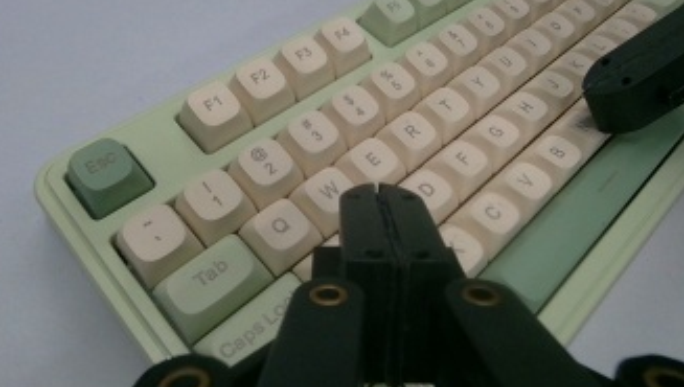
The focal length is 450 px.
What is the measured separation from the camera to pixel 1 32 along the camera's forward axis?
0.21m

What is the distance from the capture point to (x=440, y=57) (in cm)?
17.2

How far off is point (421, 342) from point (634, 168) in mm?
125

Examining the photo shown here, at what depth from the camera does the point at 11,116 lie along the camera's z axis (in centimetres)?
18.1

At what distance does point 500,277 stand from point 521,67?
9.1 cm

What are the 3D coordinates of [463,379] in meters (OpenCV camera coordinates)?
(0.017, 0.027, 0.065)

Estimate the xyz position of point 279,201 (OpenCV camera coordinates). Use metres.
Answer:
(-0.019, 0.003, 0.133)

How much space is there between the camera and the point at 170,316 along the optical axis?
11.5 cm

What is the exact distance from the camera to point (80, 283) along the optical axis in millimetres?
145

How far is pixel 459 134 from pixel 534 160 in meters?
0.03

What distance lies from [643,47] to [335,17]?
10.5cm

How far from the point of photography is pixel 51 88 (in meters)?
0.19

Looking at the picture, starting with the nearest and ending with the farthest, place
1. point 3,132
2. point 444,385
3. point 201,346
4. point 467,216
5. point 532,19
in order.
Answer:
point 444,385, point 201,346, point 467,216, point 3,132, point 532,19

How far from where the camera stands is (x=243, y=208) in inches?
5.13

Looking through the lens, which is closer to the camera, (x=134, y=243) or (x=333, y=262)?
(x=333, y=262)

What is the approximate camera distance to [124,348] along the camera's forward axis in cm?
13.5

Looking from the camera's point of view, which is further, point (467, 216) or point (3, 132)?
point (3, 132)

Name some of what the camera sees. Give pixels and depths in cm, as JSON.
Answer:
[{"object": "keyboard", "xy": [304, 61], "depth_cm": 15.9}]
